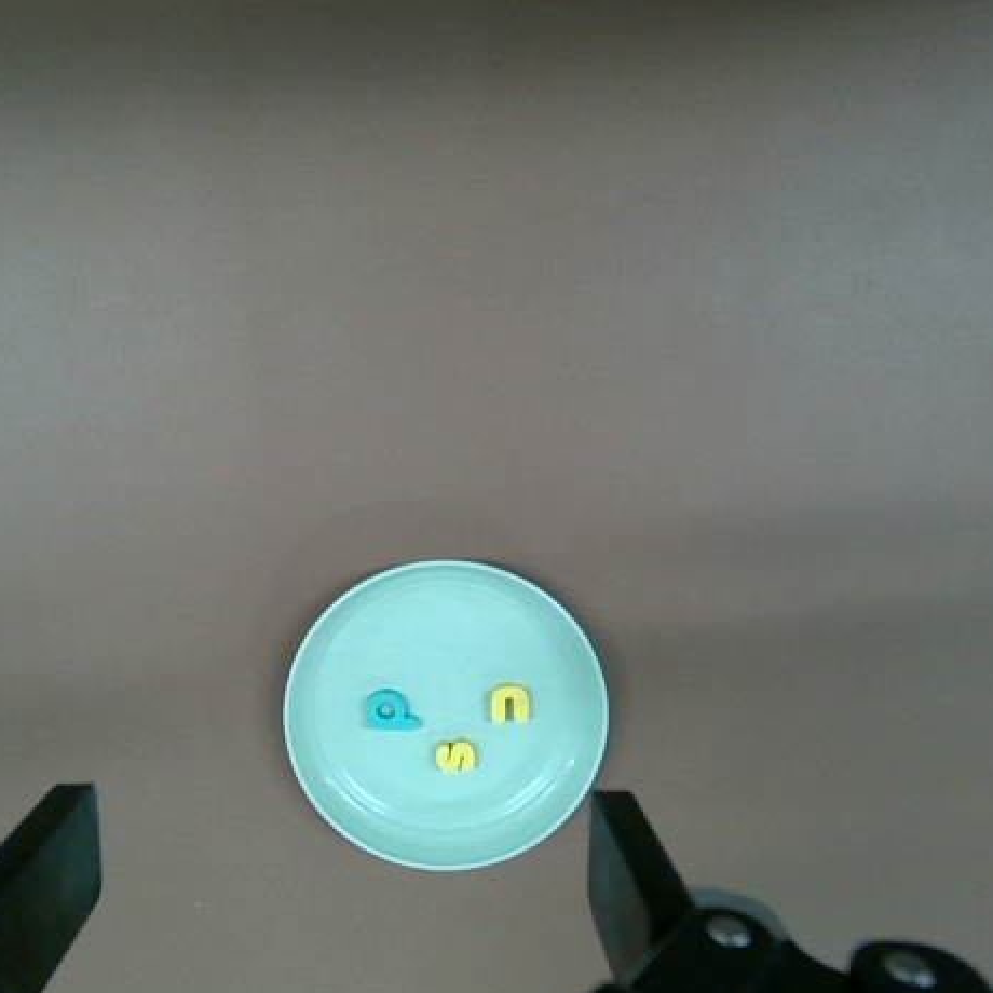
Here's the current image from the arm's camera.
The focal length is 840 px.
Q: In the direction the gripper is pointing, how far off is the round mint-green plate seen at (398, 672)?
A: about 35.6 cm
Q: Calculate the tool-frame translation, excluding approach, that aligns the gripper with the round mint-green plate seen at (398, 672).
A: 0.9 cm right, 8.8 cm down
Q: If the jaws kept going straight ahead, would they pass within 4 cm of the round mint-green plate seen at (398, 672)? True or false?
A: false
